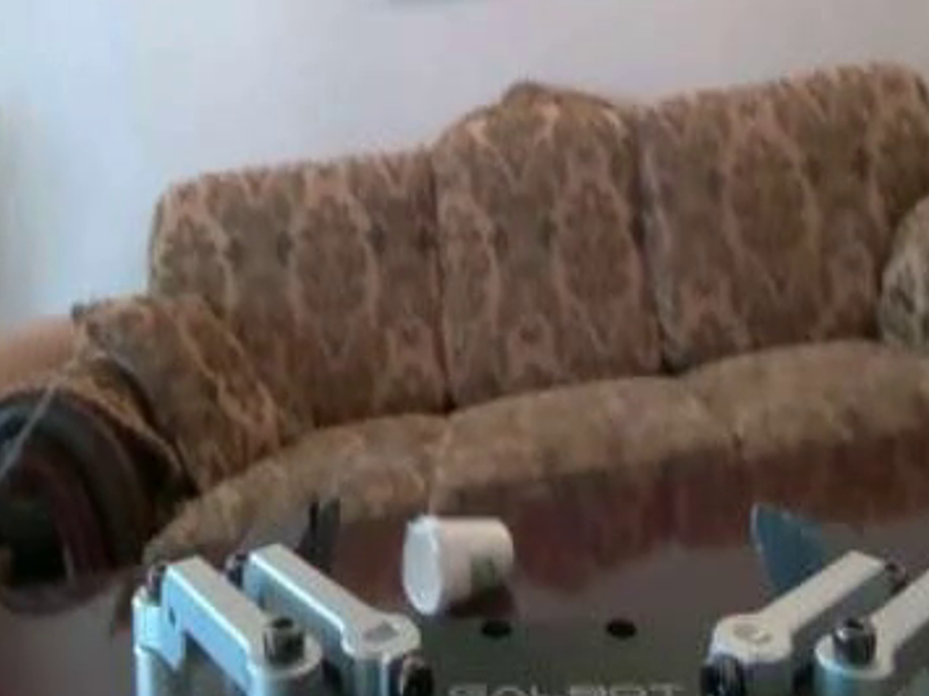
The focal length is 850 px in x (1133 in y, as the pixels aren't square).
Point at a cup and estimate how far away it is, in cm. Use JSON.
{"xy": [454, 558], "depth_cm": 80.8}
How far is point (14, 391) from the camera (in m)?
1.531
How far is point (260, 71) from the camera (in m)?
2.395
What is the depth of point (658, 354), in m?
2.033
